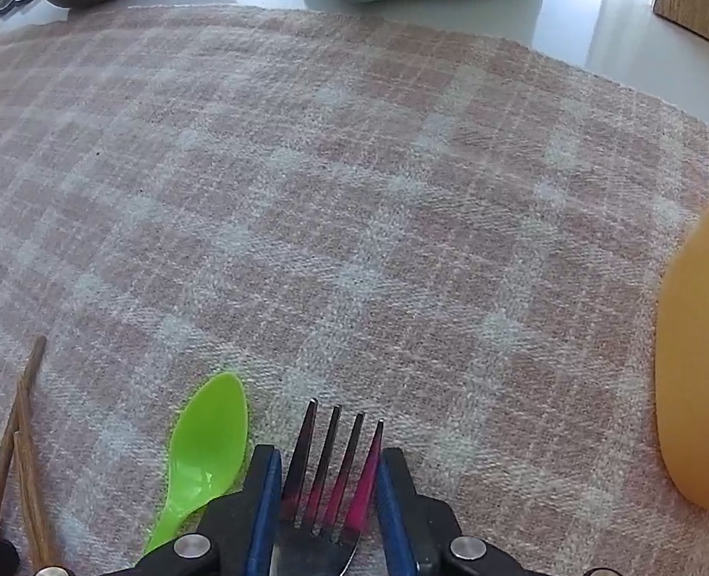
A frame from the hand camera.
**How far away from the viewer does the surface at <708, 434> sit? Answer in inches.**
That's 3.5 inches.

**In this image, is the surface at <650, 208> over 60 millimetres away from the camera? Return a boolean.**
true

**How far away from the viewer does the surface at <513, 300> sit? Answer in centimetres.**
Approximately 14.2 centimetres.

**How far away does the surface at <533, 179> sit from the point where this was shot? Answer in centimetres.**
Depth: 16.2 centimetres.

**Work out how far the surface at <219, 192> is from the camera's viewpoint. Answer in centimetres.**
Maybe 17.3 centimetres.

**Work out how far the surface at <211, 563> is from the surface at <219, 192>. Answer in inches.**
5.4 inches

